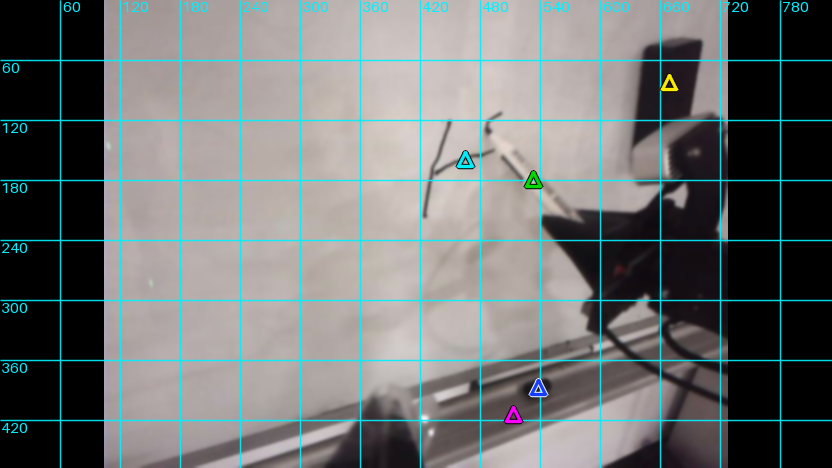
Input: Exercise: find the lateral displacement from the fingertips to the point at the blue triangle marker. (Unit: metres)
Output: 0.150 right
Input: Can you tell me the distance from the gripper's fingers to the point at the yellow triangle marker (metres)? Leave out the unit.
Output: 0.401
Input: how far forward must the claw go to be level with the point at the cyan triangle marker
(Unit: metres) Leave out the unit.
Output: 0.224
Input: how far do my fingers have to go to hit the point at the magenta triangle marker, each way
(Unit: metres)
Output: 0.115 right; 0.241 down; 0.212 forward
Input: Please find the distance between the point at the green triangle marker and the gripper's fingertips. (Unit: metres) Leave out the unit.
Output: 0.230
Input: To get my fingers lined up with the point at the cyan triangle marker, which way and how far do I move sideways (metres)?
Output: 0.046 right
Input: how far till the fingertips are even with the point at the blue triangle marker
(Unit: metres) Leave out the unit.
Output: 0.252
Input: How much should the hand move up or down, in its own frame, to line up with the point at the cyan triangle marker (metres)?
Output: 0.059 up
